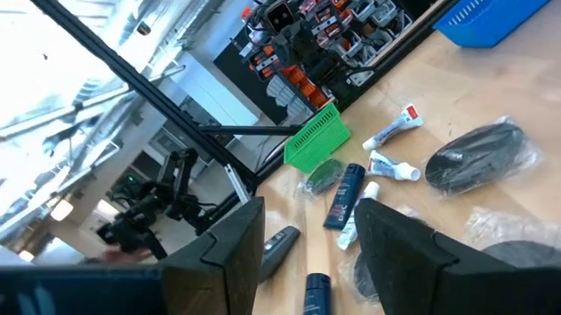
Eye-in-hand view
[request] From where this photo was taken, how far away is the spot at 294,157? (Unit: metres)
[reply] 0.59
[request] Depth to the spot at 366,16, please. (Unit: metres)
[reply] 2.07
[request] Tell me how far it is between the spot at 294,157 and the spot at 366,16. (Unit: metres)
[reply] 1.91
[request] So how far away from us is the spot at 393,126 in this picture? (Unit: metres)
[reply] 0.44
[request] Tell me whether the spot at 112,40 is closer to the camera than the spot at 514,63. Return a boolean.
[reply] False
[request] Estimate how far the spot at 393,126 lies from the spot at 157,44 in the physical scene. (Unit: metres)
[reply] 4.16
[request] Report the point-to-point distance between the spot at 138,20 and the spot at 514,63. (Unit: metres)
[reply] 4.28
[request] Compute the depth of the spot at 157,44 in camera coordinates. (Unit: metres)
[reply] 3.82
